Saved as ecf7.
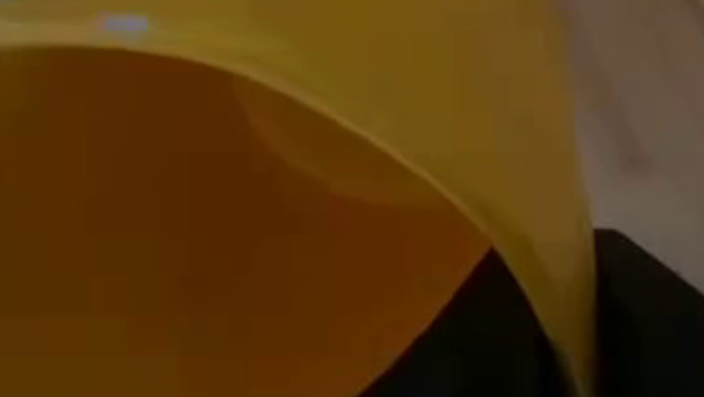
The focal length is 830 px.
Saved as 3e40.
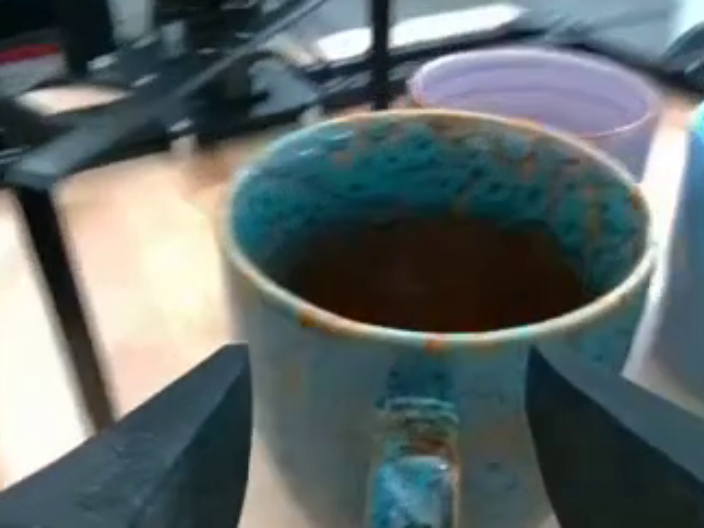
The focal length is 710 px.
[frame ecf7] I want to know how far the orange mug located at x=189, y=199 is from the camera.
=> Around 0.162 m
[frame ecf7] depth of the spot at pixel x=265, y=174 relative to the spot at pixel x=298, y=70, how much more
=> Around 0.094 m
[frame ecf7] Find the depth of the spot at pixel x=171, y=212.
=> Around 0.159 m
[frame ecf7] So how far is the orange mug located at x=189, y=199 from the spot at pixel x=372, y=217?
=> Around 0.035 m
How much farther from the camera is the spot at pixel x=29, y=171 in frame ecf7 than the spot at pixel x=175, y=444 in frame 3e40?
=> 0.066 m
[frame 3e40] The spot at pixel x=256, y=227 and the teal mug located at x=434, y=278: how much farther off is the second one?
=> Around 0.030 m
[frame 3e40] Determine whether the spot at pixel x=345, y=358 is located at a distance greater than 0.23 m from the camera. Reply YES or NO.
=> NO
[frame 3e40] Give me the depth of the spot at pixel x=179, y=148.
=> Around 0.528 m
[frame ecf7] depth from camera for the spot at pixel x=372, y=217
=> Around 0.171 m
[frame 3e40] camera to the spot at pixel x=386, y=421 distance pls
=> Around 0.125 m
